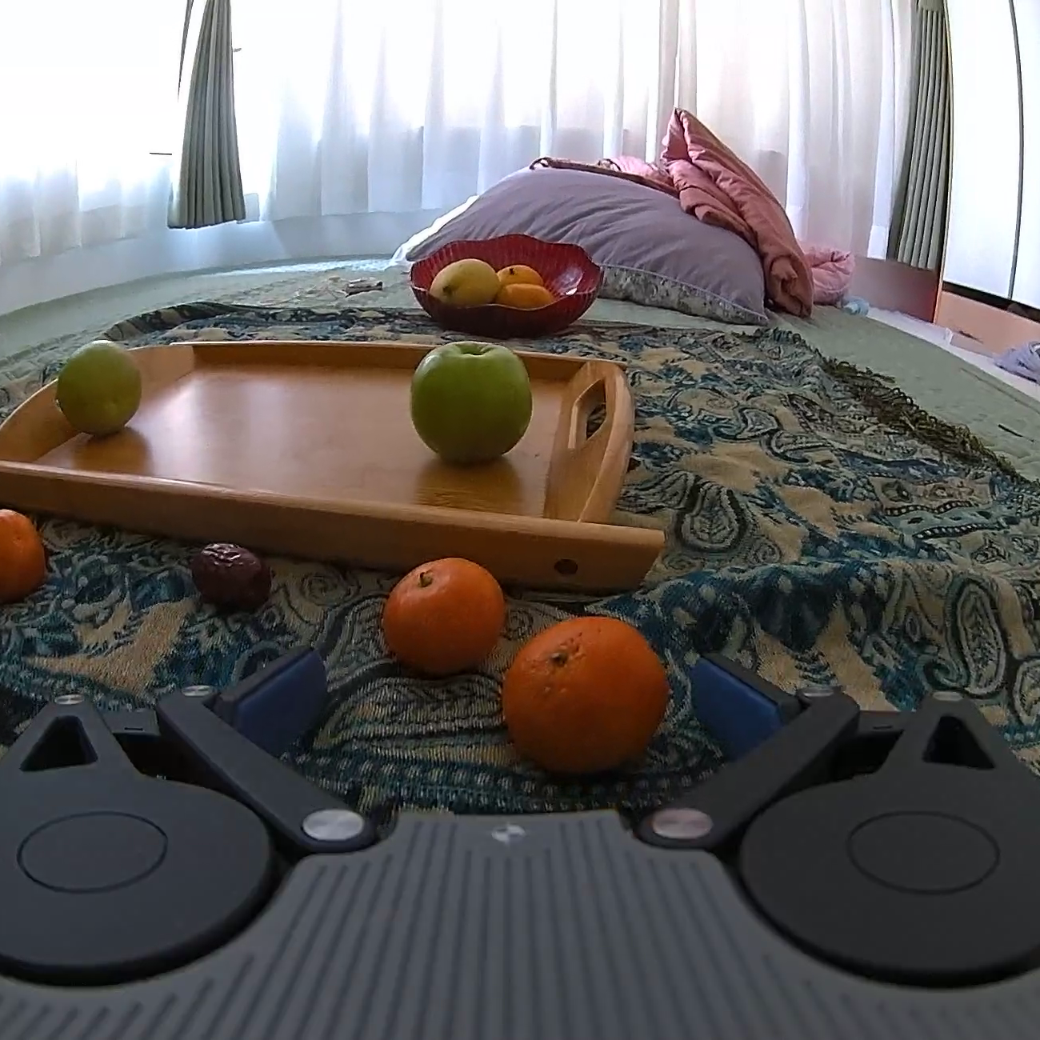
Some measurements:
Input: If this picture were projected onto a screen, which side would the loose date be on for the audience in front: right or left?
Output: left
Input: Which side of the wooden tray near (x=278, y=513) do I nudge, right or left, so it ends up closer to the middle of the image?
Output: left
Input: Suppose the loose date was accidentally set down in the smaller orange near (x=444, y=614)'s spot. To return it, should it go right or left in this view?
Output: left
